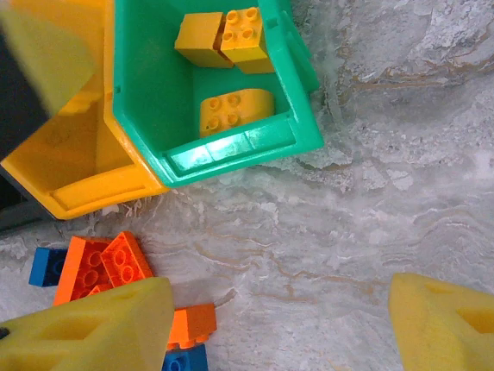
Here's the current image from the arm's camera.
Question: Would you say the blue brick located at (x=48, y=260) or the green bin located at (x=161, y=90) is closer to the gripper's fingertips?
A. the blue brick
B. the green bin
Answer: B

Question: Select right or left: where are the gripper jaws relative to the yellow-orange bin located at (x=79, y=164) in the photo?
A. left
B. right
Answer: B

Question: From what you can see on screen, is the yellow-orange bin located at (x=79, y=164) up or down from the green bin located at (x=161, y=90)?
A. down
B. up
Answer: A

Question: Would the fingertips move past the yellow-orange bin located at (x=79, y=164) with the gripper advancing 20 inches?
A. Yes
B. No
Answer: A

